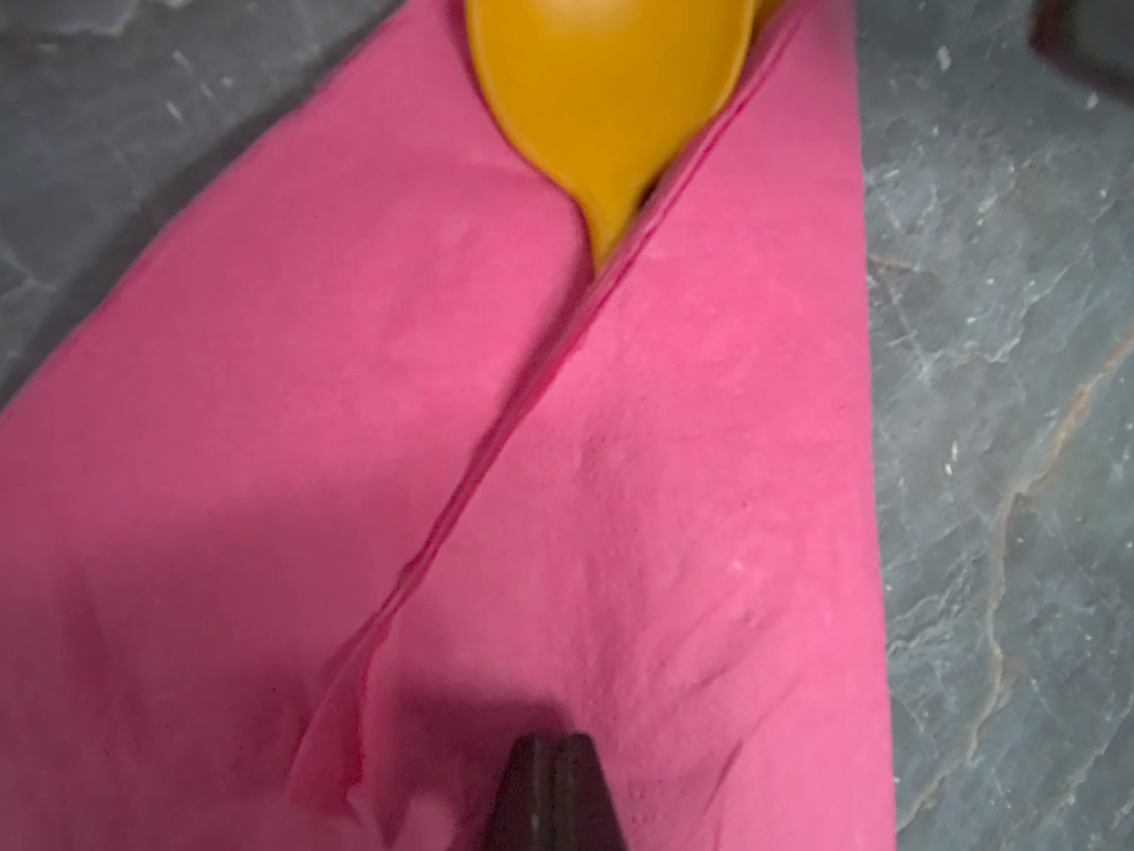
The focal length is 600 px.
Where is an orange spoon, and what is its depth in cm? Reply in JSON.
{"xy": [608, 56], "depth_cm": 8.5}
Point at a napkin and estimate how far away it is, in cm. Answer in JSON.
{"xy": [240, 471], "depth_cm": 7.6}
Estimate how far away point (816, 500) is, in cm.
10.9
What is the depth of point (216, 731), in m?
0.08
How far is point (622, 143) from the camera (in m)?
0.09
